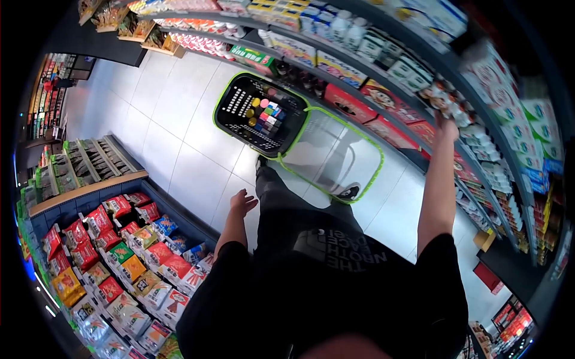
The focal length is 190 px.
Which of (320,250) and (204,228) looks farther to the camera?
(204,228)

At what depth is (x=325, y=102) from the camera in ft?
3.665

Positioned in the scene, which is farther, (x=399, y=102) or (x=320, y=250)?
(x=399, y=102)

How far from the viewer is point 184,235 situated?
1430 mm

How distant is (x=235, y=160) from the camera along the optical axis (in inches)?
64.10

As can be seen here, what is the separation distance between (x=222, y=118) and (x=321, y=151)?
69.7 centimetres

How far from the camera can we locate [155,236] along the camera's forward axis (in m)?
1.127

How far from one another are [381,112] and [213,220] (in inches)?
59.93

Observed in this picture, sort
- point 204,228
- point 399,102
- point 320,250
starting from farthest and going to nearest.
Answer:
point 204,228
point 399,102
point 320,250

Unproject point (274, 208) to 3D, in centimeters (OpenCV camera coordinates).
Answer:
(-7.3, 8.8, 63.0)

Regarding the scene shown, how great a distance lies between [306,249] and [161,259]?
137.0cm

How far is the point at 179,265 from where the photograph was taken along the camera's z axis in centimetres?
107.1

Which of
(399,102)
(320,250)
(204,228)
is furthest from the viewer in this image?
(204,228)

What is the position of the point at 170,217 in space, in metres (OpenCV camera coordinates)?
(-1.128, 0.309, 1.360)

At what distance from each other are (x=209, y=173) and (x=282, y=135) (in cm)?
83.1

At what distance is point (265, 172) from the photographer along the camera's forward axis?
1.161m

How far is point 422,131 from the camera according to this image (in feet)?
2.241

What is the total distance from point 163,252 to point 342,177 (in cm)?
152.7

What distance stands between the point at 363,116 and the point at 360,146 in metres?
0.367

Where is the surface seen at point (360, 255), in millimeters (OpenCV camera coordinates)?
(119, 135, 310)

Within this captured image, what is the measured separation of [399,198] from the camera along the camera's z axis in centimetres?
133.0

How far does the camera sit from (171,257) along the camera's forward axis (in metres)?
1.120
